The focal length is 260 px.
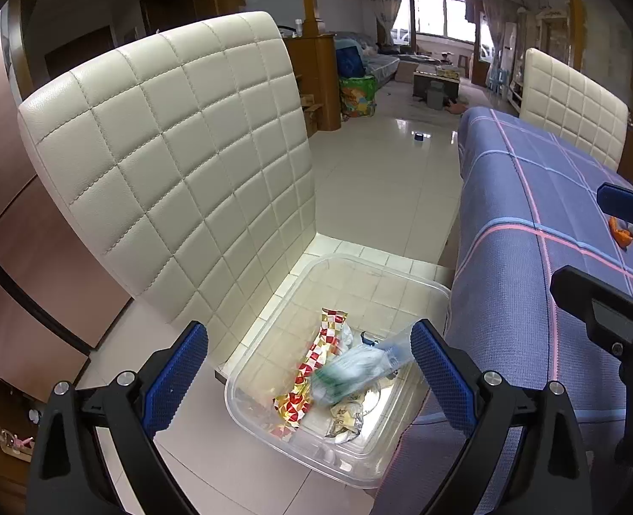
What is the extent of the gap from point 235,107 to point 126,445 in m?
0.366

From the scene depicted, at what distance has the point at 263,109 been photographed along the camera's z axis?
1.118 ft

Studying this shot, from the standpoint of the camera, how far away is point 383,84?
3.167 meters

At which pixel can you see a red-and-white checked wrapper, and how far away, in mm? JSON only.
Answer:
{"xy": [322, 356], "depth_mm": 411}

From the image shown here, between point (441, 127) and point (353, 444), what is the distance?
267.9cm

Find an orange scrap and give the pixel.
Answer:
(620, 233)

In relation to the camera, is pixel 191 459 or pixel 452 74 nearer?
pixel 191 459

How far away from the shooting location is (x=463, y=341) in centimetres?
18.2

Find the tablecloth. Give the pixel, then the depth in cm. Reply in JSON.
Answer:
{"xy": [518, 254], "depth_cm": 17.4}

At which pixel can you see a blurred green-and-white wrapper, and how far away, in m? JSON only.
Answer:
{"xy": [352, 371], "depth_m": 0.348}

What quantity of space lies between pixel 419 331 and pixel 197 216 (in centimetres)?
28.7

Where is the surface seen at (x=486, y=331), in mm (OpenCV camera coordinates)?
(122, 53, 154)

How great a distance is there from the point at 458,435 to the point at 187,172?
13.97 inches

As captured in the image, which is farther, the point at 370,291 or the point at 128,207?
the point at 370,291

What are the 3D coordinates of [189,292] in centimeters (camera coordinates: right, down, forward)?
(-16.5, 4.6, 31.3)

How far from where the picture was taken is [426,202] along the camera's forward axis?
1.407 m

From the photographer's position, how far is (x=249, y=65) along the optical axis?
289mm

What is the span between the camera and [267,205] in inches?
16.79

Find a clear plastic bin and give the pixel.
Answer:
(267,339)

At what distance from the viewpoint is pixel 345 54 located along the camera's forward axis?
1.992 metres

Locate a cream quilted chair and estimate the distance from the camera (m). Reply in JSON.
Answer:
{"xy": [174, 160], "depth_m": 0.252}

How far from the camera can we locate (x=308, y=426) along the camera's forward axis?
0.346 meters

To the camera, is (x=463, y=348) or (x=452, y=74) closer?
(x=463, y=348)
